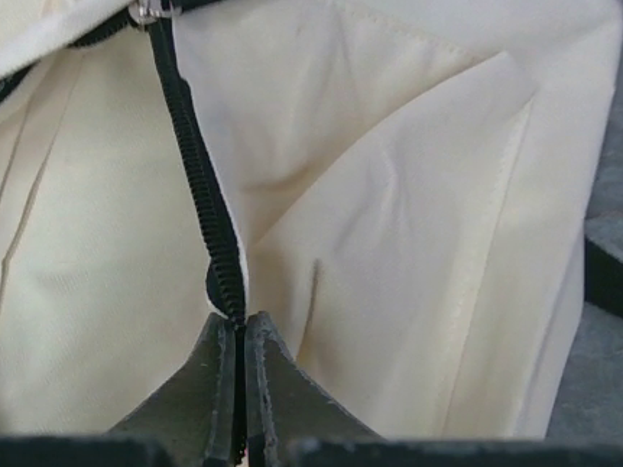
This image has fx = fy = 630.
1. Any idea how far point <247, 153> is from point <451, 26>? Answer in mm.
93 mm
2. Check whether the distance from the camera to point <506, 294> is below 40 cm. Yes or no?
yes
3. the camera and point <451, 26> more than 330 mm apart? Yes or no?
no
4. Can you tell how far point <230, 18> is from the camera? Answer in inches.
8.9 in
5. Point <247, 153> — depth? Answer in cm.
22.5 cm
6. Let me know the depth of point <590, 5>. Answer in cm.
25.3 cm
